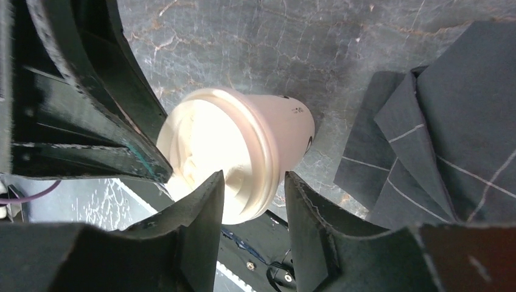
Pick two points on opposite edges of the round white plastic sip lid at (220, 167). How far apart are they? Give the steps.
Physical size ≈ 8.4 cm
Edge pixels: (204, 89), (233, 223)
Size in the image = sqrt((233 - 204)^2 + (223 - 89)^2) = 137 px
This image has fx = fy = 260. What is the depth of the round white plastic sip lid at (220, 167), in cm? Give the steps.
Depth = focal length * physical size / size in the image = 260 * 8.4 / 137 = 15.9 cm
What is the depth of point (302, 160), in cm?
26.2
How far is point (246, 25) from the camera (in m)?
0.257
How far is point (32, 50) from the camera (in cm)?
10.3
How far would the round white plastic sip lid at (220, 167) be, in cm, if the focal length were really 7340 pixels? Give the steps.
Depth = focal length * physical size / size in the image = 7340 * 8.4 / 137 = 450.0 cm
